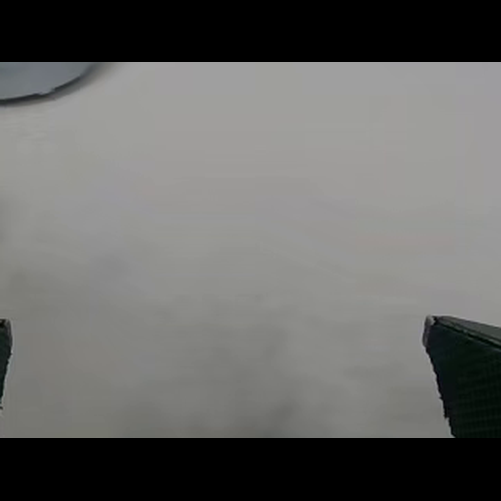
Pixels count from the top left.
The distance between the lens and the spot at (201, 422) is 0.158m.
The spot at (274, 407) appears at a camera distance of 0.163m.
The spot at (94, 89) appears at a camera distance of 0.284m.
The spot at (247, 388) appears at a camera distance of 0.167m.
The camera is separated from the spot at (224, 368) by 0.171m.
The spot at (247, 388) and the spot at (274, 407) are 0.009m apart.
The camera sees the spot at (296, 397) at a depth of 0.164m.
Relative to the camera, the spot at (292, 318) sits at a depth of 0.184m.
